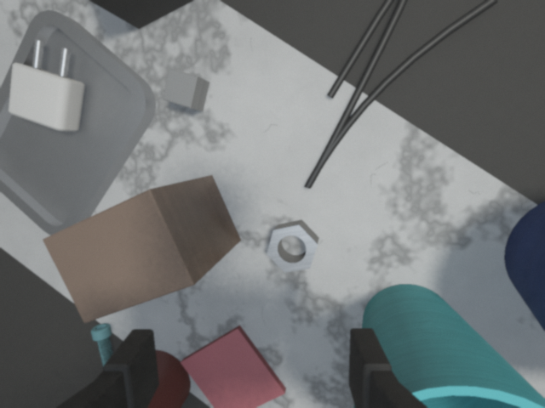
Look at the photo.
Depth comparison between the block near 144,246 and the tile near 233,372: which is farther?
the tile

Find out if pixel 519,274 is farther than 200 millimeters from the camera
no

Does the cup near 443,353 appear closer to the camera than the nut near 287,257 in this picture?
yes

